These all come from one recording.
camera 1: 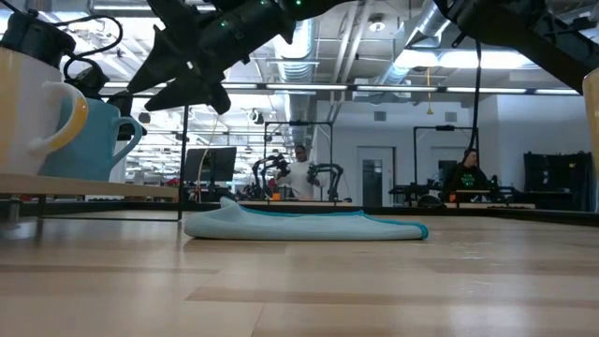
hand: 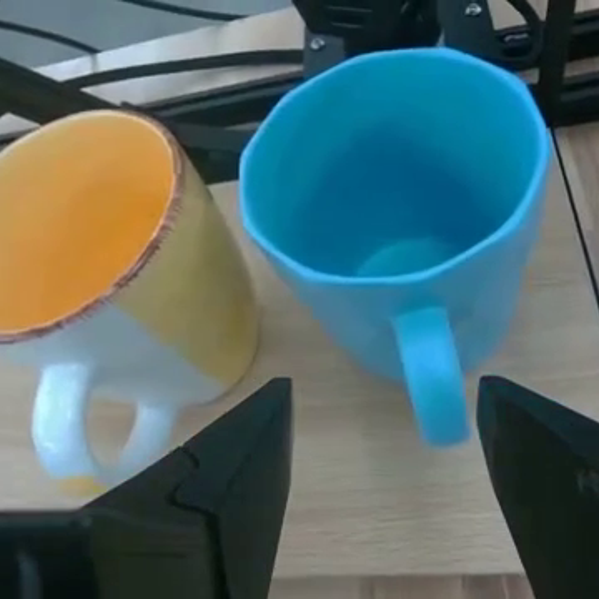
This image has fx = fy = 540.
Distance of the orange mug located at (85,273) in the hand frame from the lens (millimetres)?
Approx. 218 millimeters.
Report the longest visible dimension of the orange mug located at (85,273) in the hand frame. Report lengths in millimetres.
Approx. 116 millimeters.
